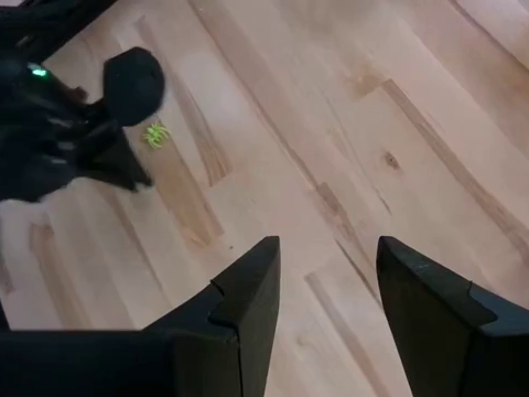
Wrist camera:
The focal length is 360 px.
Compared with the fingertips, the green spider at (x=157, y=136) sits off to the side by 17 centimetres to the left.
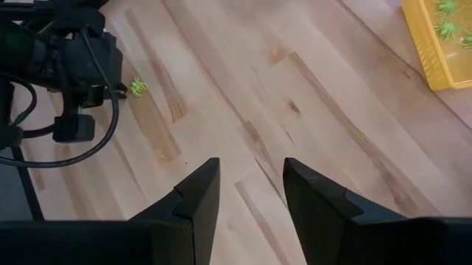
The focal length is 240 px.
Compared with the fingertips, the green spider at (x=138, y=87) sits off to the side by 17 centimetres to the left.
